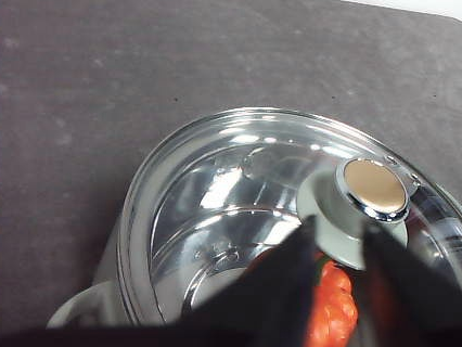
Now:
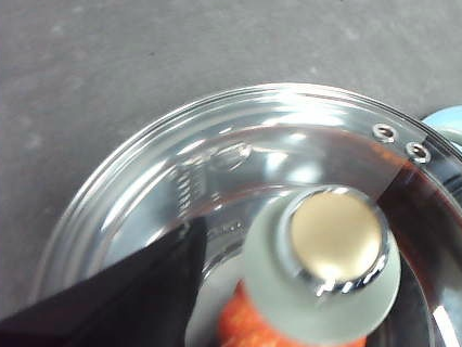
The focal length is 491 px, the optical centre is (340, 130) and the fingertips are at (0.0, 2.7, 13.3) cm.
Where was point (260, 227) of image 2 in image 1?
[311, 184]
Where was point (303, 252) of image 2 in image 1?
[353, 189]
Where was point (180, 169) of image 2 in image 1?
[222, 162]
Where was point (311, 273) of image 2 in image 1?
[360, 202]
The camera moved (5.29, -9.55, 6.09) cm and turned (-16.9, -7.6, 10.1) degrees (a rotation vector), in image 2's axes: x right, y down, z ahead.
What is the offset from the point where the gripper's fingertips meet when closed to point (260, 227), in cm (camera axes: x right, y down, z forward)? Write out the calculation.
Same point in image 1: (311, 184)
Lens distortion: small
Corrected for the turn = (311, 184) rotated by (16.9, 7.6, -10.1) degrees = (373, 37)
Parallax in y = 37 - 227 = -190 px
Pixels from centre = 37 - 130 = -93 px
Depth = (focal length × move down - pixels from centre × move ahead) / parallax = (491 × (-9.55) - (-93) × 6.09) / (-190) = (-4689.05 - (-566.37)) / (-190) = -4122.68 / (-190) = 21.7 cm
Right of the camera = (x - centre x) × depth / focal length = (260 - 340) × 21.7 / 491 = -3.5 cm
Down from the camera = (y - centre y) × depth / focal length = (227 - 130) × 21.7 / 491 = 4.3 cm
Offset = (right, down, depth) - fingertips = (-3.5, 4.3, 21.7) - (0.0, 2.7, 13.3) = (-3.5, 1.6, 8.4) cm
Would the fingertips close on that exact spot? no
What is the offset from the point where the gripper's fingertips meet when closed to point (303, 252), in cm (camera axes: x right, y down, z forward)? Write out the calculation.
Same point in image 1: (353, 189)
Lens distortion: small
Corrected for the turn = (353, 189) rotated by (16.9, 7.6, -10.1) degrees = (417, 34)
Parallax in y = 34 - 252 = -218 px
Pixels from centre = 34 - 130 = -96 px
Depth = (focal length × move down - pixels from centre × move ahead) / parallax = (491 × (-9.55) - (-96) × 6.09) / (-218) = (-4689.05 - (-584.64)) / (-218) = -4104.41 / (-218) = 18.8 cm
Right of the camera = (x - centre x) × depth / focal length = (303 - 340) × 18.8 / 491 = -1.4 cm
Down from the camera = (y - centre y) × depth / focal length = (252 - 130) × 18.8 / 491 = 4.7 cm
Offset = (right, down, depth) - fingertips = (-1.4, 4.7, 18.8) - (0.0, 2.7, 13.3) = (-1.4, 2.0, 5.5) cm
Would the fingertips close on that exact spot? no
